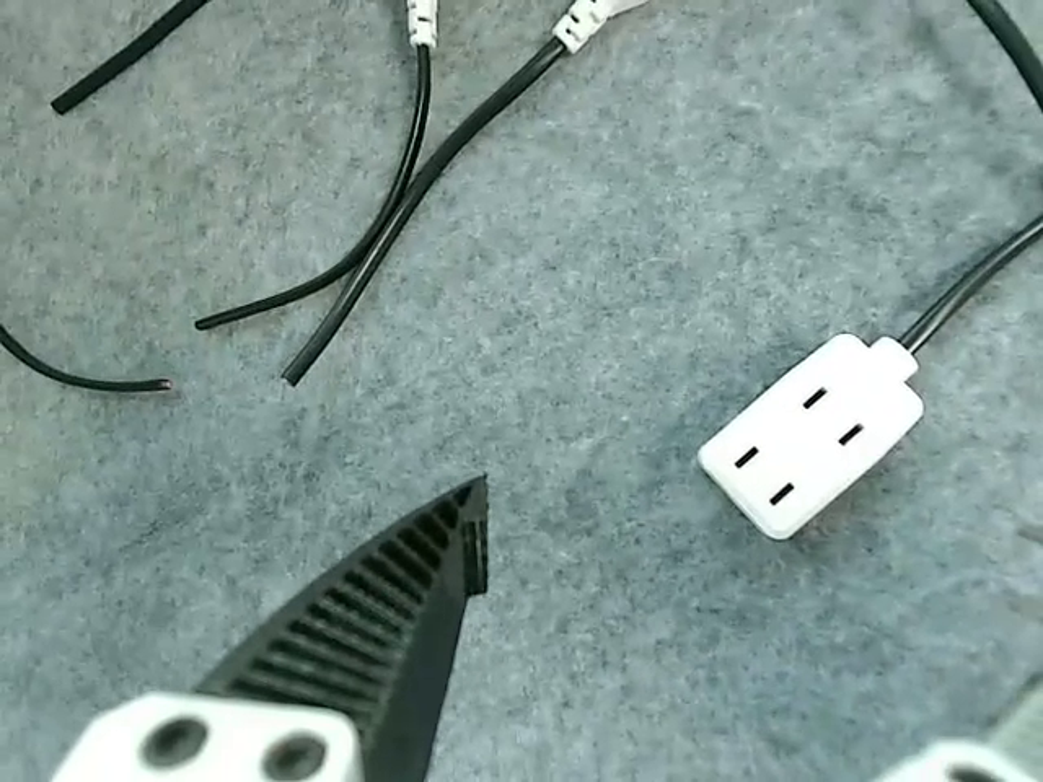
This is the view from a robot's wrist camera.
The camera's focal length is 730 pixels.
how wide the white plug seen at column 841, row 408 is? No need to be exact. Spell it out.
three centimetres
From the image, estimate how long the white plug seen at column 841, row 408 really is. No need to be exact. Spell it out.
six centimetres
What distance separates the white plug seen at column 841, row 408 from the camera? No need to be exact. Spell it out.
eighteen centimetres
